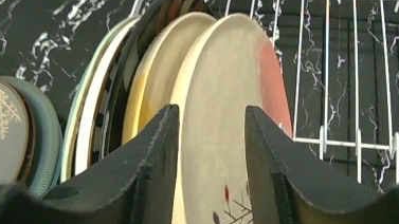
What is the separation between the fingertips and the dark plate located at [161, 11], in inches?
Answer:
5.3 inches
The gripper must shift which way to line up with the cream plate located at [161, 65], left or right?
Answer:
left
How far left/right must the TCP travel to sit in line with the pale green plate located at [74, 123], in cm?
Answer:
7.8 centimeters to the left
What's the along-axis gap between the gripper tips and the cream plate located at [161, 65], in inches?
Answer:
3.0 inches
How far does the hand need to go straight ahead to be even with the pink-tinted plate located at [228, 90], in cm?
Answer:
9.0 centimeters
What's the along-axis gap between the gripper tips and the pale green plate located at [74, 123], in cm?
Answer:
4.3 centimeters
